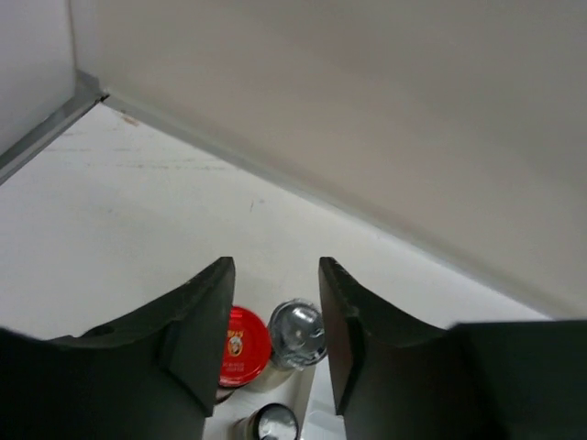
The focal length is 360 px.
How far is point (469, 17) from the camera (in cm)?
38.5
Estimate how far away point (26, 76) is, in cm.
49.4
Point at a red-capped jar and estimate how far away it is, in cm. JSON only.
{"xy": [248, 347], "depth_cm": 29.9}
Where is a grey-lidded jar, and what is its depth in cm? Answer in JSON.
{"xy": [296, 324], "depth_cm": 33.0}
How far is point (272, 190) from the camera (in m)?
0.594
